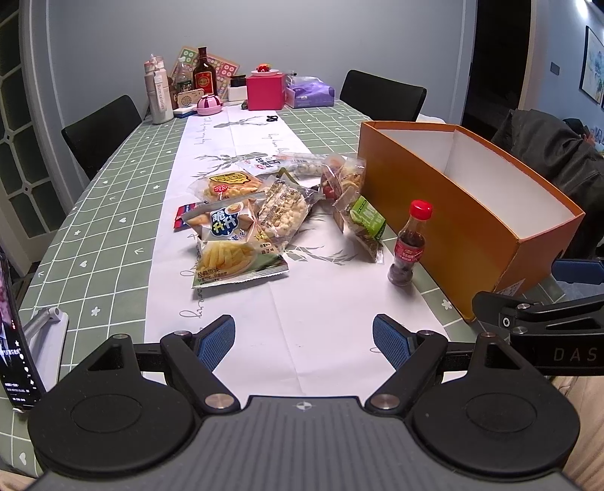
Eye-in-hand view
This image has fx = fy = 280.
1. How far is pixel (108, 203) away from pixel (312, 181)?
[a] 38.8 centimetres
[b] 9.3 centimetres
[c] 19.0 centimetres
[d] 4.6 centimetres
[a] 38.8 centimetres
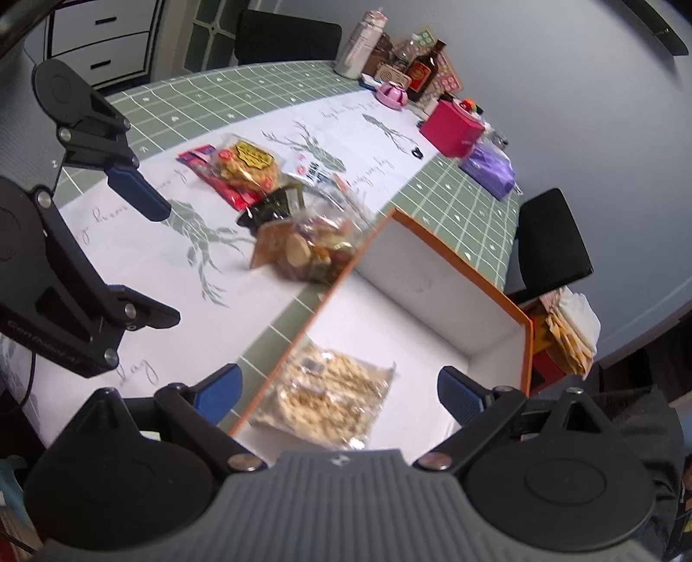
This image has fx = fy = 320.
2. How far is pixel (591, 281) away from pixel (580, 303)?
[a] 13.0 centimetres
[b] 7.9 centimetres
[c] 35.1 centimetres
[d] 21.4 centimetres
[d] 21.4 centimetres
